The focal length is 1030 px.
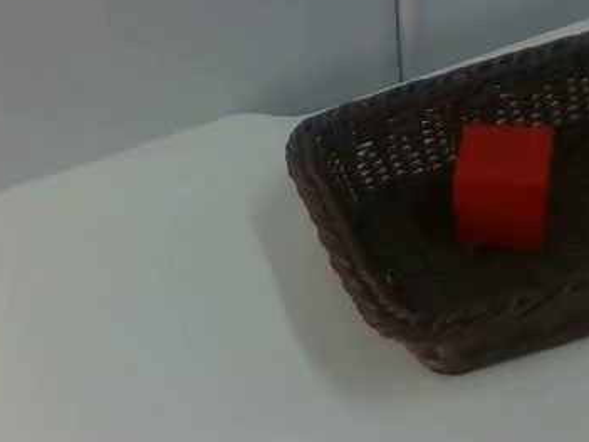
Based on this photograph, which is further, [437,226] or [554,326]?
[437,226]

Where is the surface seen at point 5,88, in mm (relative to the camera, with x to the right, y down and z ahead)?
(-187, -86, 670)

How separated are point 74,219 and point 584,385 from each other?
34.4 centimetres

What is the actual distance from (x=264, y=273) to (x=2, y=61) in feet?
0.706

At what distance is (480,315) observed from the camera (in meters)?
0.493

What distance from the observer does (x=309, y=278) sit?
624mm

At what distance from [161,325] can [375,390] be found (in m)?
0.138

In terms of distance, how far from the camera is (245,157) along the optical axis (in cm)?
71.5

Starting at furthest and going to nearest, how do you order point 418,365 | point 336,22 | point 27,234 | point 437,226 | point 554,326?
1. point 336,22
2. point 27,234
3. point 437,226
4. point 418,365
5. point 554,326

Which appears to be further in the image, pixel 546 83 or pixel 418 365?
pixel 546 83

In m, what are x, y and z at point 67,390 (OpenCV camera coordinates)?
(-0.130, 0.097, 0.582)

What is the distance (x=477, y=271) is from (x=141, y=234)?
0.221 metres

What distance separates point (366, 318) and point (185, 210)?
0.706 ft

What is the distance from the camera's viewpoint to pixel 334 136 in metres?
0.620

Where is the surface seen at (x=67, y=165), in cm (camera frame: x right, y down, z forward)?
(-16.0, -3.9, 72.6)

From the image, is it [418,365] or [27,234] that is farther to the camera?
[27,234]

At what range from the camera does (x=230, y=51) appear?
714mm

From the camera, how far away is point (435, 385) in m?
0.555

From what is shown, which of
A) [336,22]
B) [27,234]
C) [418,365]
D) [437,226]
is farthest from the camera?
[336,22]

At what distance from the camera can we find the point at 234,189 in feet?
2.269

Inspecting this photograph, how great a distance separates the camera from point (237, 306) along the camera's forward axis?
2.014 ft

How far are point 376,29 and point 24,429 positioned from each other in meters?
0.375

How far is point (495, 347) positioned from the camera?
532 millimetres
